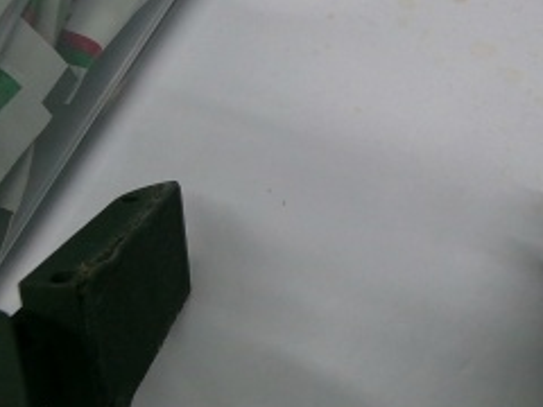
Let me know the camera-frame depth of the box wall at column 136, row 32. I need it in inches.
about 4.9 in

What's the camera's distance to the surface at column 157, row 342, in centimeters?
about 8.6 cm

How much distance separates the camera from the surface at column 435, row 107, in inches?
about 4.7 in

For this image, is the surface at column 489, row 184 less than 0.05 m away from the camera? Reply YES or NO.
NO

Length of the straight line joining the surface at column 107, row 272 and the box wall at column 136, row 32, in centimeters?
about 7.7 cm

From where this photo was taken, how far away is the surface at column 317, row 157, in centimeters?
about 11.6 cm

